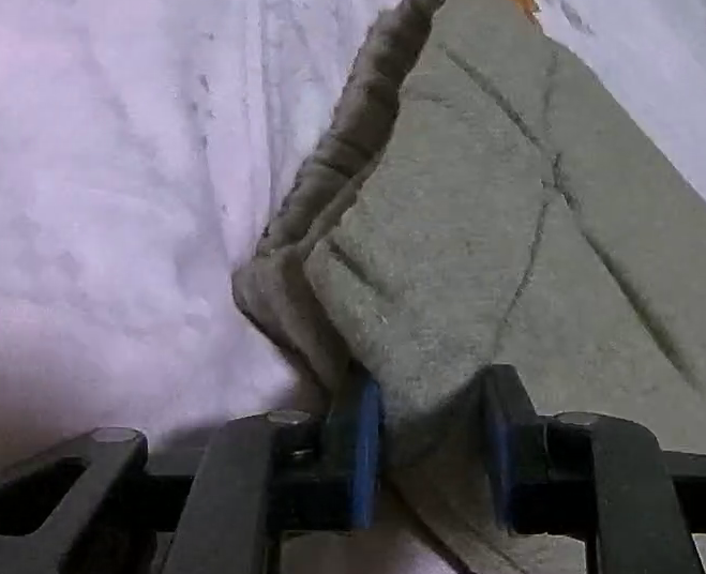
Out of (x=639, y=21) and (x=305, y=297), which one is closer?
(x=305, y=297)

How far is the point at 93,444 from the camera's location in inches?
3.84

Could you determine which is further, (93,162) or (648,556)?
(93,162)

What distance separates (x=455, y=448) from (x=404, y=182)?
2.36 inches

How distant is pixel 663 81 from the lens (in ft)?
1.48

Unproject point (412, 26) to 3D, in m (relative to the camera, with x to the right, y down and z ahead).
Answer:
(0.017, -0.077, 0.227)

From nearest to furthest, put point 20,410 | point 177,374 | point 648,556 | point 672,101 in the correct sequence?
1. point 648,556
2. point 20,410
3. point 177,374
4. point 672,101

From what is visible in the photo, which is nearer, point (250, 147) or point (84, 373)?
point (84, 373)

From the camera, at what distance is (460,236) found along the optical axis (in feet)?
0.59

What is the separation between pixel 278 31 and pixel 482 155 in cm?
6.1

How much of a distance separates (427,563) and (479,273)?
6.6cm

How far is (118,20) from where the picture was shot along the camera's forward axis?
14.8 centimetres

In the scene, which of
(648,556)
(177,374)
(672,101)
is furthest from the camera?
(672,101)

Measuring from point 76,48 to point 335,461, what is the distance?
89 mm

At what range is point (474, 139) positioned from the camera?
20.4cm

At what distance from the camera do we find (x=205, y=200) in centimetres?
14.8

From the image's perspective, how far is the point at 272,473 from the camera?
98 millimetres

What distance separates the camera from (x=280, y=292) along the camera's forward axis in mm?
143

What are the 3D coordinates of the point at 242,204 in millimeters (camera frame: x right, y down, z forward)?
(-22, -16, 154)

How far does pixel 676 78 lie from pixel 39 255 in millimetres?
463

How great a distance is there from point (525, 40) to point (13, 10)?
17.1 cm

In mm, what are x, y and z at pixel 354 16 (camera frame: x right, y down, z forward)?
(0, -77, 218)

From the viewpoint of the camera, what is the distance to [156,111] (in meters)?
0.15
